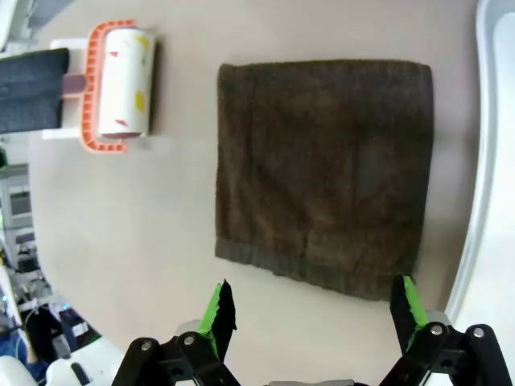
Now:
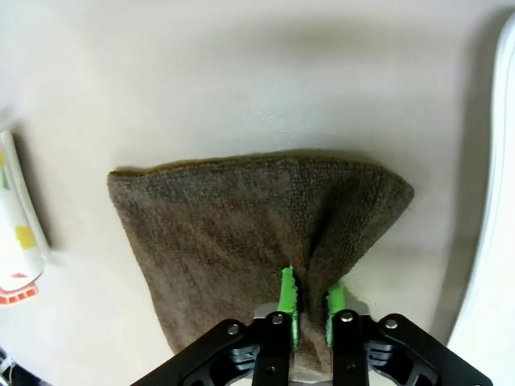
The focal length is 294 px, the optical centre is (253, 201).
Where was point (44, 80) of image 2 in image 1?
[193, 12]
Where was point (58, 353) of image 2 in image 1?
[99, 253]
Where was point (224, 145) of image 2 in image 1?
[303, 58]
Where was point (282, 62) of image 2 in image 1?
[346, 14]
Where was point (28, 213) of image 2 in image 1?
[147, 92]
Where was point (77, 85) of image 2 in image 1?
[217, 17]
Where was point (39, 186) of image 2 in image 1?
[162, 82]
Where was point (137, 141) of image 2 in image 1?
[248, 52]
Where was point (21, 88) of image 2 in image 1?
[172, 15]
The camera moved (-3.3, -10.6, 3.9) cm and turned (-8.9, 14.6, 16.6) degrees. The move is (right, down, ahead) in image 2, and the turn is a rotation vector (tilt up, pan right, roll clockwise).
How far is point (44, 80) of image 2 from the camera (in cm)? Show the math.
Match in image 1: (193, 12)
Lens distortion: too large to triangulate
Depth ≈ 14.3 cm
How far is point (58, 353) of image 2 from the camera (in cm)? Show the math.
Match in image 1: (99, 253)
Lens distortion: too large to triangulate
Depth ≈ 29.0 cm
